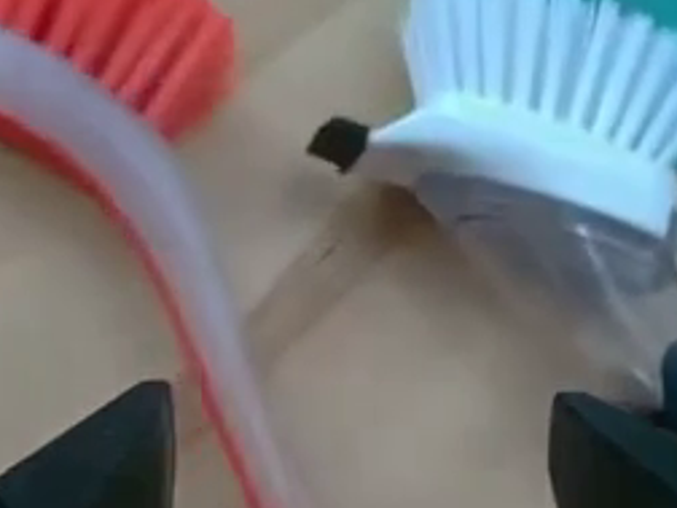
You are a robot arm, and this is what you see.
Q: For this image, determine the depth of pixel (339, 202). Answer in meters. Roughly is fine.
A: 0.22 m
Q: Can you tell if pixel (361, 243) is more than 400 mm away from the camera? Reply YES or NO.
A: NO
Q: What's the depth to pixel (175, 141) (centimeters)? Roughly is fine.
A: 21 cm
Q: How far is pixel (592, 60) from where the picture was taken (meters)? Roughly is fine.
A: 0.19 m
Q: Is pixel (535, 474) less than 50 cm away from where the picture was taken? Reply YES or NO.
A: YES
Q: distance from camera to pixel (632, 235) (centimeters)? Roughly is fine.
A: 18 cm
